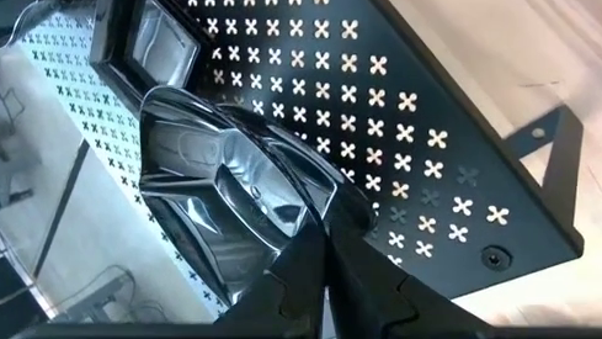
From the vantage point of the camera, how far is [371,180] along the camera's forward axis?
15.5 cm

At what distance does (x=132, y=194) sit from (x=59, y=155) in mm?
2716

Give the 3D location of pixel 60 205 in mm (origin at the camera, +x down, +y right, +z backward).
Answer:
(259, -1743, -2846)

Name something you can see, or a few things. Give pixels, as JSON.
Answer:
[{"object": "lobed mini plate", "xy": [225, 178]}]

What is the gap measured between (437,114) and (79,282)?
374.9 centimetres

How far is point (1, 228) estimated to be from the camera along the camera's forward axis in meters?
3.89

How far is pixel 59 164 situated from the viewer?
8.559 ft

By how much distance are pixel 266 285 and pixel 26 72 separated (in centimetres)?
294.2

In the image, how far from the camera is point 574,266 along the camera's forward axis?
0.25 metres

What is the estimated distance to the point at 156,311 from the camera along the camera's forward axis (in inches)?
101.39

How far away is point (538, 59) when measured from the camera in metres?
0.22

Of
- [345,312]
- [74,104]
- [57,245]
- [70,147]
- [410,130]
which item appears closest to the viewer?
[345,312]

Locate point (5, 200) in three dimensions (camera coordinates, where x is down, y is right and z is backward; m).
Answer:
(0.236, -2.266, -2.990)

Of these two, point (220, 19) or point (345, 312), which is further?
point (220, 19)

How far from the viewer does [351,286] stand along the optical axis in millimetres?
79

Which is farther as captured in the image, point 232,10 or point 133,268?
point 133,268

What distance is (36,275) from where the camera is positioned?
151.42 inches

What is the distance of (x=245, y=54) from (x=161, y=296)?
8.461ft
